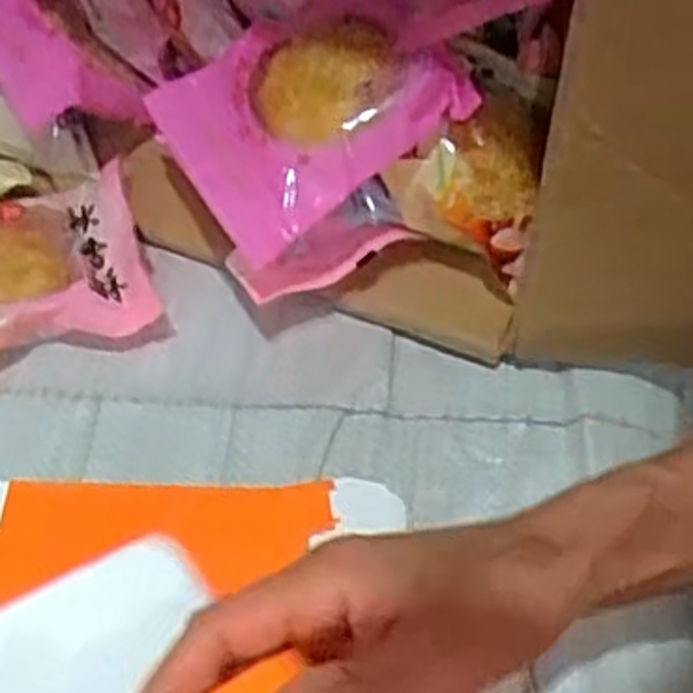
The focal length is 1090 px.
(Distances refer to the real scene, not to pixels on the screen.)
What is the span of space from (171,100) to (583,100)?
0.205m

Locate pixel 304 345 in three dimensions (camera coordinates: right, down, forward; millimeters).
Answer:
(-20, 0, 510)

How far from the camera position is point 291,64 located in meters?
0.476

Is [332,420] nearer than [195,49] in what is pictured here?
Yes

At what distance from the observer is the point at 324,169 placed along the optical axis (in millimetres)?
454

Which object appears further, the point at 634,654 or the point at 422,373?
the point at 422,373

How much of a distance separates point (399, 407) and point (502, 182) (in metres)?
0.110

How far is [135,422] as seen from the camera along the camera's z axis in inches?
19.44

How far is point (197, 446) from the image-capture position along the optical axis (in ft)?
1.586

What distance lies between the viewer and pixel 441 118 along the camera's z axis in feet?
1.536

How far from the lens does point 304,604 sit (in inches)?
11.45

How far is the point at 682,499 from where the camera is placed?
1.083 feet

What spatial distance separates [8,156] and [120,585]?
0.280 meters

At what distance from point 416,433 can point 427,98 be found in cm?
14.3

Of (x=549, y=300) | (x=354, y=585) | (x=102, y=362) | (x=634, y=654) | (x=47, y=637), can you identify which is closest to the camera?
(x=354, y=585)

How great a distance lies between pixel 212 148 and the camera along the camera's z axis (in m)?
0.474

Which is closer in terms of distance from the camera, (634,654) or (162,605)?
(162,605)

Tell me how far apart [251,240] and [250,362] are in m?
0.068

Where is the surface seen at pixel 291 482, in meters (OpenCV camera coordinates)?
(-0.024, 0.058, 0.464)

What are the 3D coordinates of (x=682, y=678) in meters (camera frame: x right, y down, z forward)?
(0.129, 0.128, 0.408)

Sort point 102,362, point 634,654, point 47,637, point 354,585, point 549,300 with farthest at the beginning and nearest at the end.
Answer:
1. point 102,362
2. point 549,300
3. point 634,654
4. point 47,637
5. point 354,585

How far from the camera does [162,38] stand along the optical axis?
548 millimetres

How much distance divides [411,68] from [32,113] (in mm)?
192
